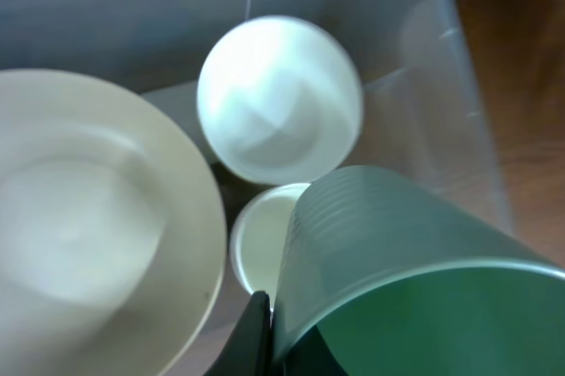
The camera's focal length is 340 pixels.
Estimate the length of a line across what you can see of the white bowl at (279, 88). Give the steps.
Real size ≈ 12.4 cm
Edges: (198, 100), (362, 100)
Apparent size = 362 - 198 = 164 px
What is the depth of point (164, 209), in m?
0.258
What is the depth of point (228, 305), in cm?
29.1
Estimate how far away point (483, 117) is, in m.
0.375
